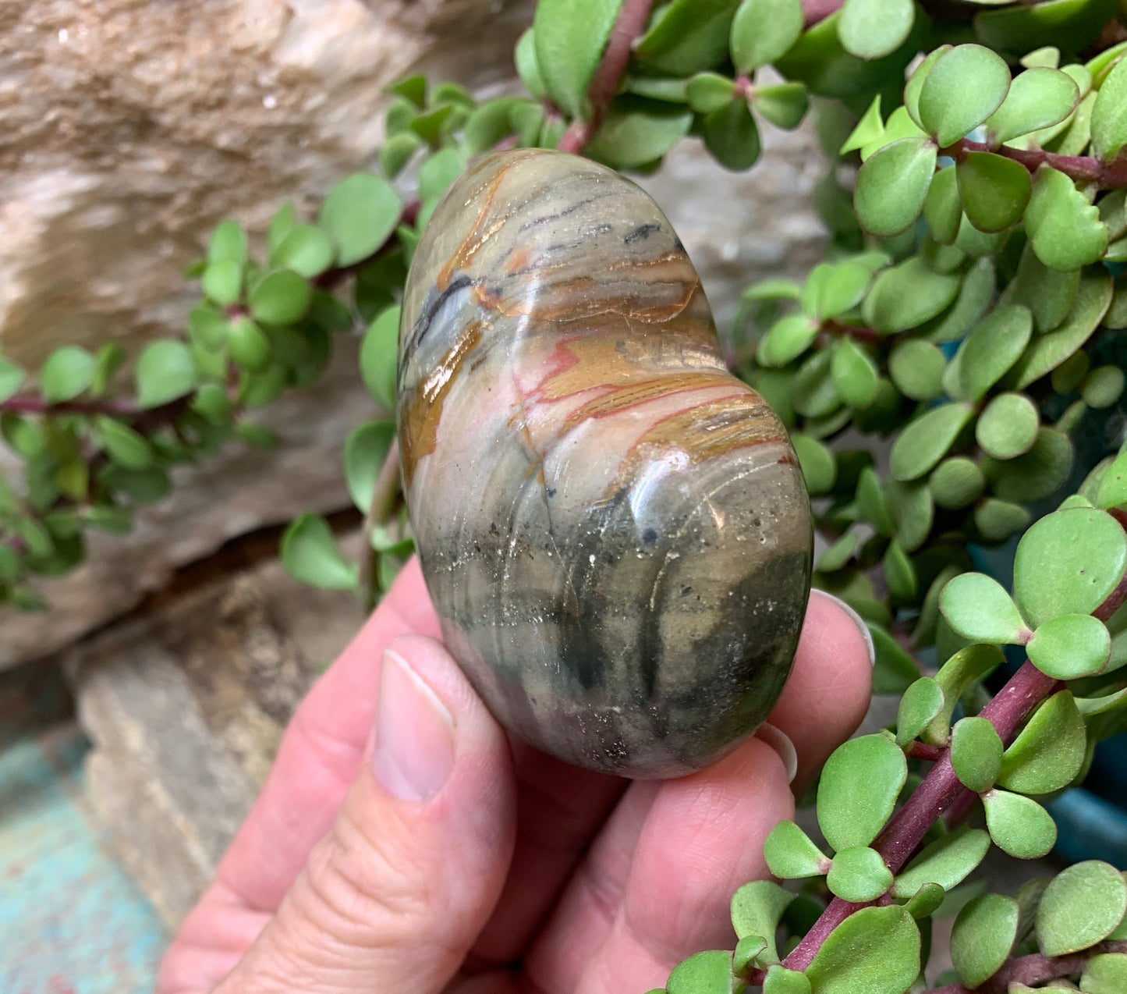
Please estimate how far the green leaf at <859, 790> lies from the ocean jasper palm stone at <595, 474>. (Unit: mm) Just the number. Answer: 43
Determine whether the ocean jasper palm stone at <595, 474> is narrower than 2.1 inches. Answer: Yep.
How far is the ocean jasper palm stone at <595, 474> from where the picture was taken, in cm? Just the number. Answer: 15
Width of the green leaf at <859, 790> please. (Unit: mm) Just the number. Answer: 8
